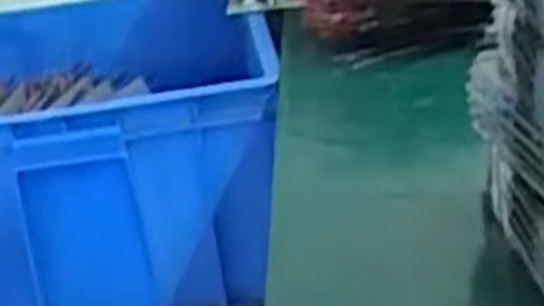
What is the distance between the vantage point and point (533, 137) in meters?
0.603

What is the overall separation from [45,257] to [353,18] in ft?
1.222

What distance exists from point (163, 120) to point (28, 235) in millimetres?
174

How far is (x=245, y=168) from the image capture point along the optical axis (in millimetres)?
1042

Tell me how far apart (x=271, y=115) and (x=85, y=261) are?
229 mm

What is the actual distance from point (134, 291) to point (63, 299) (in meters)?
0.072

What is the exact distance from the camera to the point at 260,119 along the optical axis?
3.303ft

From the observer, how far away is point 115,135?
0.992 metres

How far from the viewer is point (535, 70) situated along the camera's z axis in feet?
1.796

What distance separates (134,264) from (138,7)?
401mm

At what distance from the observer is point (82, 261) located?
3.436ft

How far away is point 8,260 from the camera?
104.1 cm

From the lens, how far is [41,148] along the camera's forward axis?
3.233 feet

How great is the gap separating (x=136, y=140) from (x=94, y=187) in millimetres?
59

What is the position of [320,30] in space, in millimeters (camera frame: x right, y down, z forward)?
(48, -122, 1097)

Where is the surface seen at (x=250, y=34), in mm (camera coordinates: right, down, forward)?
(-24, -132, 1227)

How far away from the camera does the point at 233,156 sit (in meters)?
1.029

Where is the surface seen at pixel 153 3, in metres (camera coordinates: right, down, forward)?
(-0.145, -0.183, 1.331)
